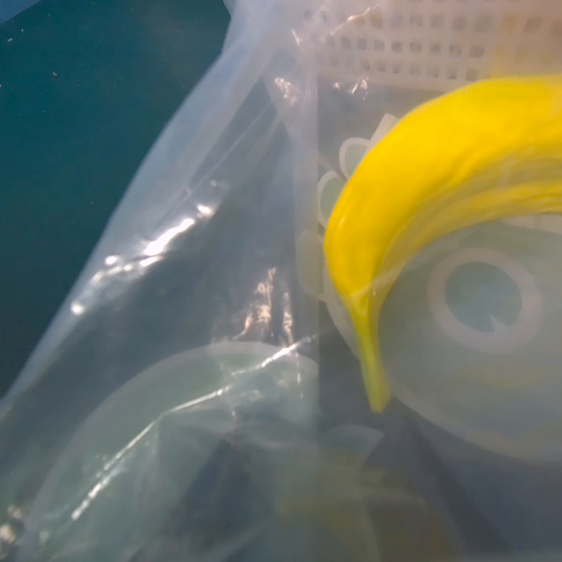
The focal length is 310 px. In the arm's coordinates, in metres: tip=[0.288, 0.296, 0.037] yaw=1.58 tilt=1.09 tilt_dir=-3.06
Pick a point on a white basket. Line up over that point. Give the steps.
White basket: pixel (436, 45)
Going straight down, the gripper lands at: (325, 456)
Offset right in the image: about 0.059 m
Offset up in the image: about 0.146 m
Image right, in the arm's axes = (cos(yaw), sin(yaw)) = (cos(1.58), sin(1.58)) = (-0.009, 1.000)
Image up, in the arm's axes = (-sin(yaw), cos(yaw)) = (-1.000, -0.009)
Move = offset right * image right + offset up * image up = 0.059 * (-0.009, 1.000) + 0.146 * (-1.000, -0.009) = (-0.147, 0.058) m
New position = tip + move = (0.288, 0.296) + (-0.147, 0.058) = (0.141, 0.354) m
Length of the move = sqrt((-0.147)^2 + 0.058^2) = 0.158 m
Lined up before the move (within 0.02 m)? 0.158 >= 0.02, so no
